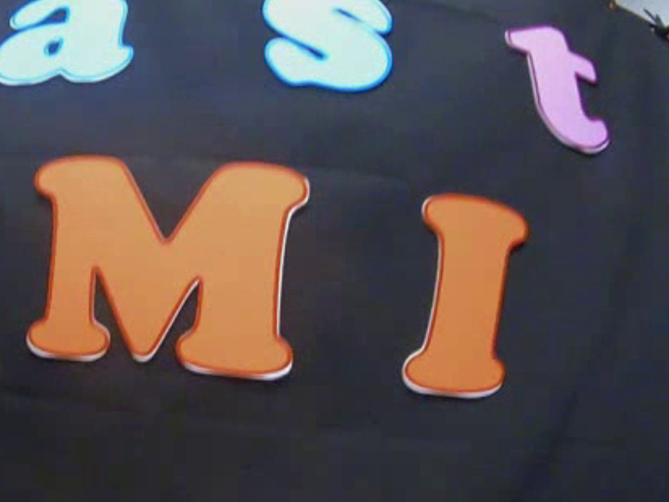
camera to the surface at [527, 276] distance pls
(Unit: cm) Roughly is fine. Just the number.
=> 74
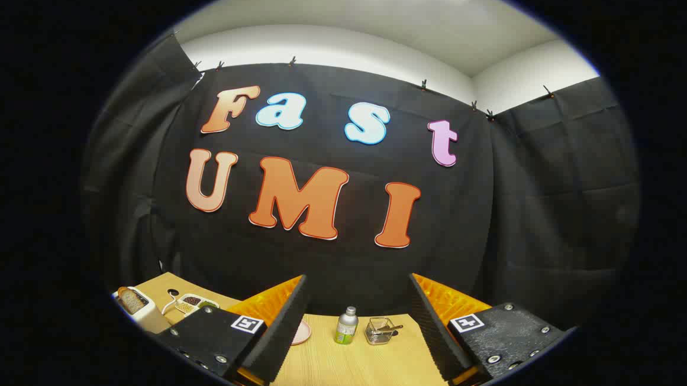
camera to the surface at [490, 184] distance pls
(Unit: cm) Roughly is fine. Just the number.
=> 83
